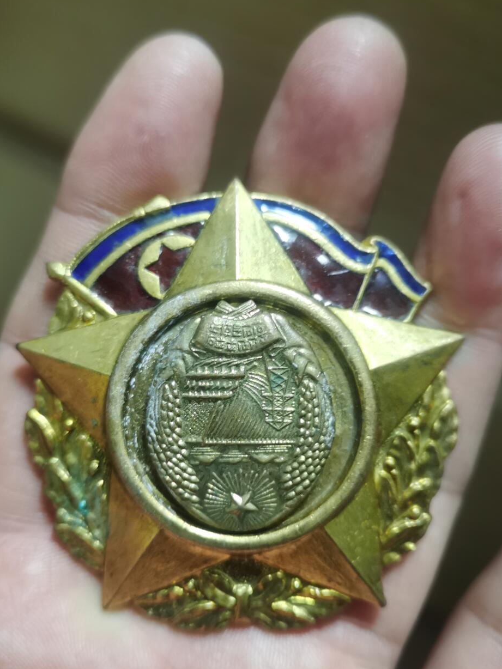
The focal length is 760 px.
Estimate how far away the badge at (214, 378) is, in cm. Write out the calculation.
Opposite edges: (239, 183), (239, 627)
True span ~ 5.7 cm
Span in pixels = 627 - 183 = 444 px
Depth = focal length * true span / span in pixels = 760 * 5.7 / 444 = 9.8 cm
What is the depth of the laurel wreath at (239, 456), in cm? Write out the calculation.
Opposite edges: (24, 432), (457, 432)
True span ~ 5.6 cm
Span in pixels = 457 - 24 = 433 px
Depth = focal length * true span / span in pixels = 760 * 5.6 / 433 = 9.8 cm
